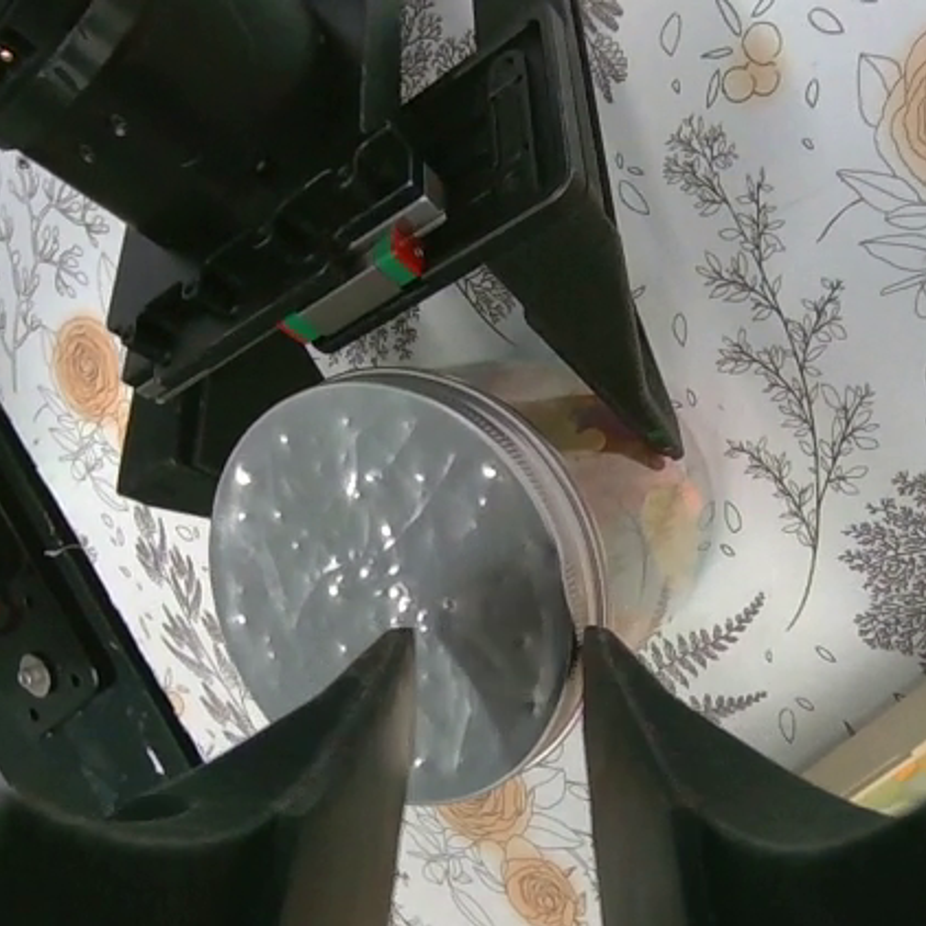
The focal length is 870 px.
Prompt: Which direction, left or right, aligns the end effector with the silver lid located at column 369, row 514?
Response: From what I can see, left.

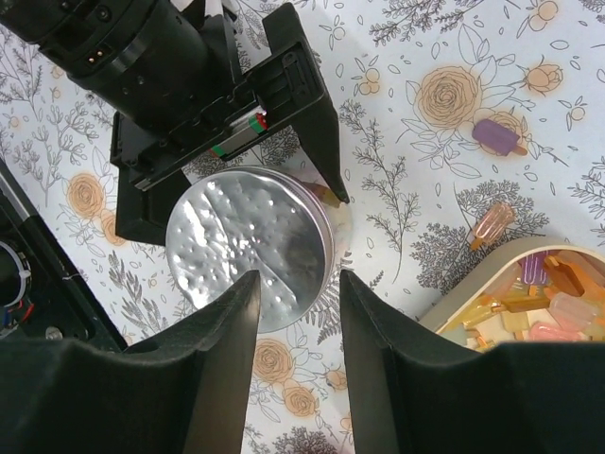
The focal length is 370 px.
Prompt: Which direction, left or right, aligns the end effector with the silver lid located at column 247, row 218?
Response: From what I can see, left.

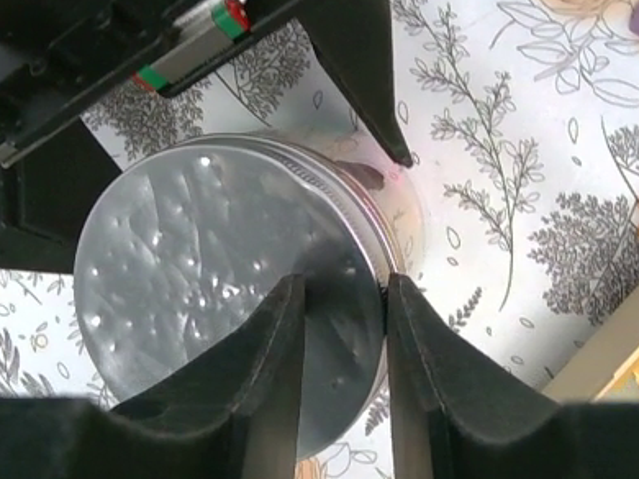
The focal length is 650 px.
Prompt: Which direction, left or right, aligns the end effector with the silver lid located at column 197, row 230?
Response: From what I can see, left.

